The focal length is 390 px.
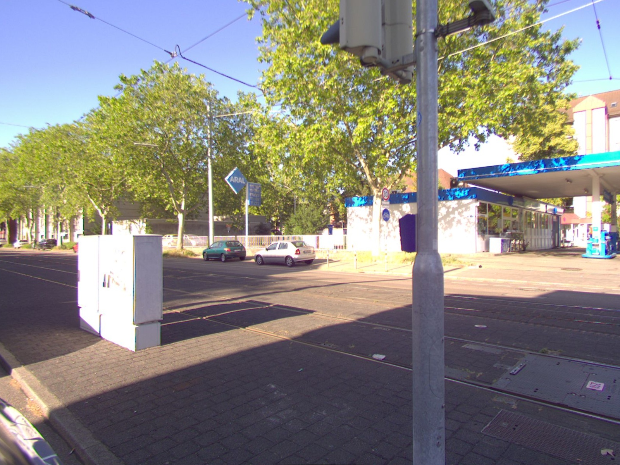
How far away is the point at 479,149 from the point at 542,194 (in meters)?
14.0

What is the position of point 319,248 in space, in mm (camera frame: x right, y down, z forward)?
(628, 1071, 25538)

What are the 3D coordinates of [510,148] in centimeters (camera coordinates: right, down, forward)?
(3139, -1266, 5922)

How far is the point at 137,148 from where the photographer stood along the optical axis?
2992cm

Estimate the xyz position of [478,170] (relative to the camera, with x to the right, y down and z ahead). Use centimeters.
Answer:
(977, -348, 2203)

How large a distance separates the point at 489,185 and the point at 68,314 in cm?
2439

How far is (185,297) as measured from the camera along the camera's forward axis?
910 centimetres

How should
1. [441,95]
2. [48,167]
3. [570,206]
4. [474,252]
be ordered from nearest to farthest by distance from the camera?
[441,95] < [474,252] < [48,167] < [570,206]

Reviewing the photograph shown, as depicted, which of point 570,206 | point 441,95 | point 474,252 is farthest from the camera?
point 570,206

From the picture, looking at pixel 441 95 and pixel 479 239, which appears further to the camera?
pixel 479 239

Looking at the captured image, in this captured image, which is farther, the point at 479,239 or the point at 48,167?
the point at 48,167

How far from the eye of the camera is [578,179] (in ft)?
74.8

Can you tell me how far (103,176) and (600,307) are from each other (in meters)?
40.5

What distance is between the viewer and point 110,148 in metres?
28.9

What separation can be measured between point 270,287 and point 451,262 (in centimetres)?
1096

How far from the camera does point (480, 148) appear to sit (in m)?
20.5

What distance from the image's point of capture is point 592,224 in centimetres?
4569

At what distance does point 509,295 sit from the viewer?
8.81 meters

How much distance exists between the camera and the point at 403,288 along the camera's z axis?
33.3 feet

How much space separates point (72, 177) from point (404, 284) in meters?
41.4

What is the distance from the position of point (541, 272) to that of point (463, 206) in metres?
8.55

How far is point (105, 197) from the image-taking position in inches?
1897

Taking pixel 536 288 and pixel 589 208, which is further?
pixel 589 208
